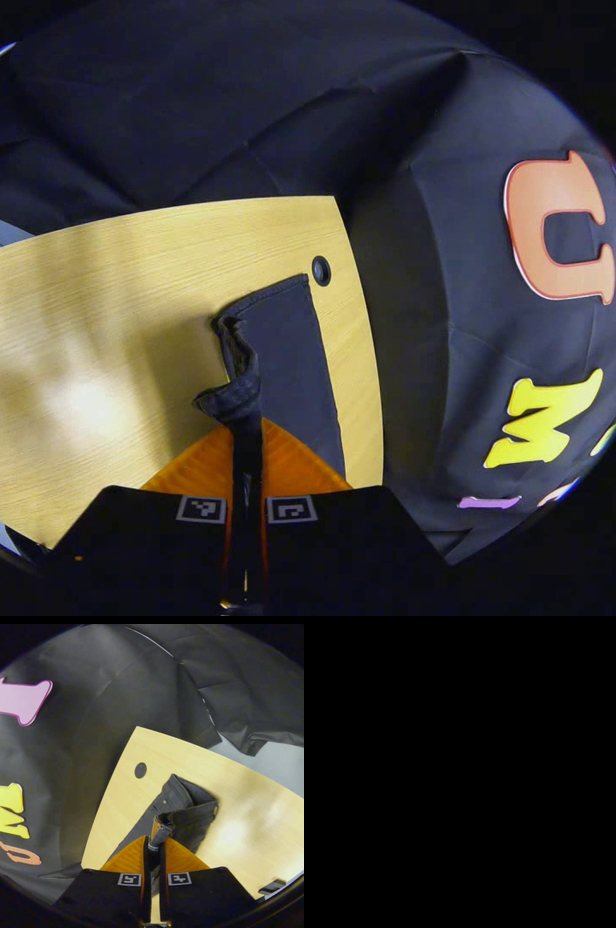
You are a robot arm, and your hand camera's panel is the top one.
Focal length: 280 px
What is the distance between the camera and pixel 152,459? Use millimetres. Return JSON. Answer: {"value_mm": 199}
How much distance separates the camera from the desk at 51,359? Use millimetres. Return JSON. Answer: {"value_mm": 140}
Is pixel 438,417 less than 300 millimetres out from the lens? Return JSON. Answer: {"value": false}
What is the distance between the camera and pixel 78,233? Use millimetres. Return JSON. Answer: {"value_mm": 164}
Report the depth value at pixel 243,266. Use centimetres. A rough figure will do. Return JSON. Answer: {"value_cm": 32}
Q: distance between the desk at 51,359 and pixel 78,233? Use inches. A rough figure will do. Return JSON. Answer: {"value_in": 5}
